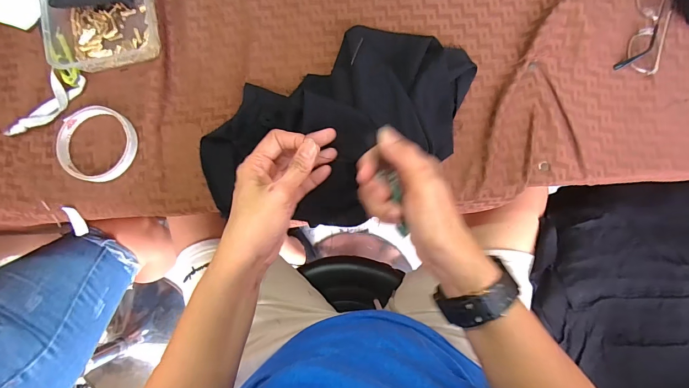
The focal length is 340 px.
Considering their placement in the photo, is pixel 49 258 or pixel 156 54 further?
pixel 49 258

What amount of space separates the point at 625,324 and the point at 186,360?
547 mm

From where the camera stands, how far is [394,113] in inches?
14.59

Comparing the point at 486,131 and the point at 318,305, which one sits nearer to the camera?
the point at 486,131

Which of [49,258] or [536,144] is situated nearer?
[536,144]

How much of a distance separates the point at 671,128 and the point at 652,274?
7.81 inches

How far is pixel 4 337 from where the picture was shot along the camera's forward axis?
48.2 centimetres

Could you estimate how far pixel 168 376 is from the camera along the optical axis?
27.8 cm

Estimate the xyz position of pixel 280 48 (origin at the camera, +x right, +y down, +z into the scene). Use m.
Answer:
(-0.078, -0.178, 0.415)

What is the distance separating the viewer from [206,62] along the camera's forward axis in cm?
41.1

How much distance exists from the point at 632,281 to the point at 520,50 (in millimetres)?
348

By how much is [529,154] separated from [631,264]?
0.789 ft

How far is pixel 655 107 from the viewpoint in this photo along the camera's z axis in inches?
15.62

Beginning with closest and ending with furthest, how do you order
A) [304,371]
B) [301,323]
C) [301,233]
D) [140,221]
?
[304,371]
[301,323]
[140,221]
[301,233]

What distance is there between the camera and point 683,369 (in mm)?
449

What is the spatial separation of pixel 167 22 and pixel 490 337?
491mm

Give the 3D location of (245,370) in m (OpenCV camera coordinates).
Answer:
(-0.125, 0.222, 0.427)

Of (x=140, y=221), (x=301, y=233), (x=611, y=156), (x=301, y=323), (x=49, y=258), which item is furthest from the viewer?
(x=301, y=233)

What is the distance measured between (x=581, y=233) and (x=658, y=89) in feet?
0.66

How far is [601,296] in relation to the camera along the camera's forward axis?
1.526ft

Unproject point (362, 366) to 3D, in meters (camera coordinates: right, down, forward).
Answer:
(0.018, 0.167, 0.328)

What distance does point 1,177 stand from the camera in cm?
38.5

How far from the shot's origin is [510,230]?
1.604ft
